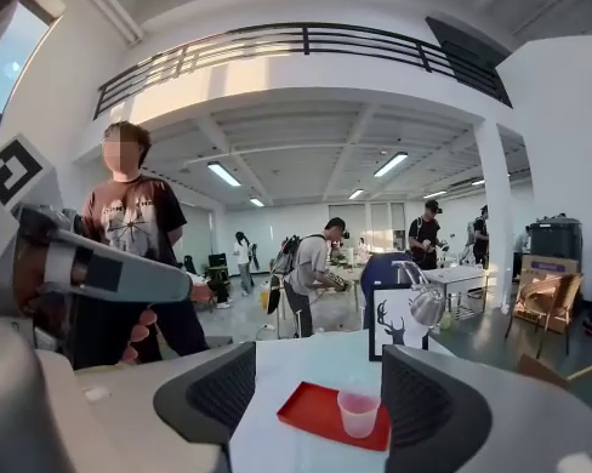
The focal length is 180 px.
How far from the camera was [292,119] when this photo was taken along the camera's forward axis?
2.280 metres

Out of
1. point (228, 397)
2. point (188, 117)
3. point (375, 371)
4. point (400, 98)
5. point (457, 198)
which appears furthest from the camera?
point (457, 198)

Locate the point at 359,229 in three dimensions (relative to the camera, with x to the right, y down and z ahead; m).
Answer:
(1.708, -0.202, 4.755)

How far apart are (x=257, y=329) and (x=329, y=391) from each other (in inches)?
98.84

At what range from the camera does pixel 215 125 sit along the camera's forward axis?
7.137 feet

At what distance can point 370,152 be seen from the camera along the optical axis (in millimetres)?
3145

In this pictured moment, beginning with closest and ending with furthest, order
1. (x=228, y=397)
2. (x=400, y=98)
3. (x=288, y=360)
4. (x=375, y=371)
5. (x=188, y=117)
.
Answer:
(x=228, y=397) → (x=375, y=371) → (x=288, y=360) → (x=400, y=98) → (x=188, y=117)

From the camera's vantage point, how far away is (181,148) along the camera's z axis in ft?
8.649

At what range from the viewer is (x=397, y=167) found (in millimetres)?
3787

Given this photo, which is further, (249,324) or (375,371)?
(249,324)

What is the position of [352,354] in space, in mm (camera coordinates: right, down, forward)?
(146, 316, 414)

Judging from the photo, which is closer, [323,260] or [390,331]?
[390,331]

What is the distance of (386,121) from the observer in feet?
7.282

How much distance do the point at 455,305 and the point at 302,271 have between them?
203.0cm

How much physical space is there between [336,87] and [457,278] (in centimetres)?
214.2

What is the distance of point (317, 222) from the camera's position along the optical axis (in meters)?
4.997

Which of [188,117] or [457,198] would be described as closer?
[188,117]

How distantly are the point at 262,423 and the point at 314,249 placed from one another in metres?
1.388

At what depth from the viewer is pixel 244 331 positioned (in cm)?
245.2

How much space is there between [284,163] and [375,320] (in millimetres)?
3743

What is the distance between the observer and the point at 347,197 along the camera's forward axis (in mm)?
4890

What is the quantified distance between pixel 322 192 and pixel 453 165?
3.317 meters

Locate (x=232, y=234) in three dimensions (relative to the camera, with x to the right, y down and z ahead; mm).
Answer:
(-1846, -70, 5273)
